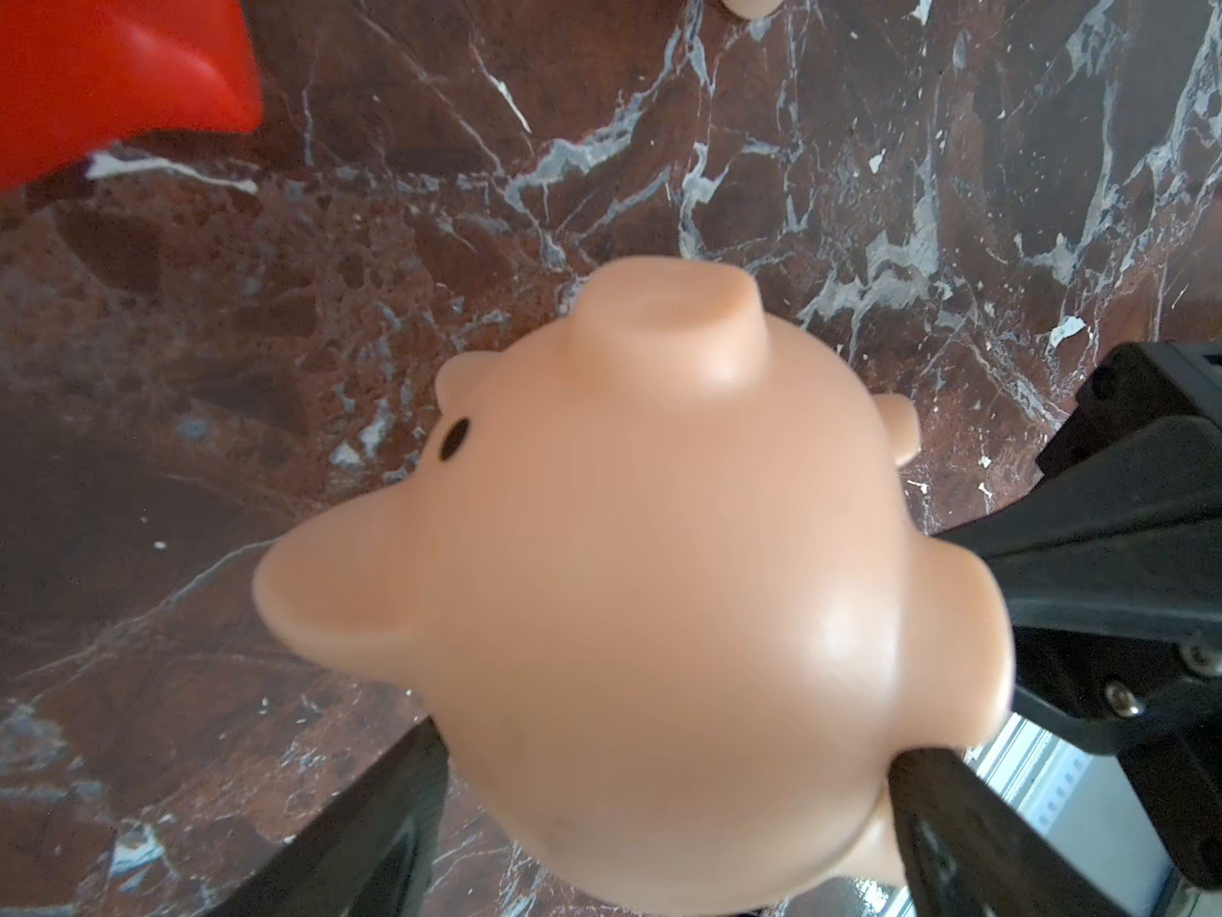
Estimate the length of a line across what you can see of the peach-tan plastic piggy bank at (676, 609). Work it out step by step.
True size ≈ 8.4 cm
Edge pixels: (497, 819), (865, 390)
Size in the image = √((865 - 497)² + (819 - 390)²) = 565 px
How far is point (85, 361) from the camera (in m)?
0.107
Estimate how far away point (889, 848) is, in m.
0.083
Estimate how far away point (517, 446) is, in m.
0.072
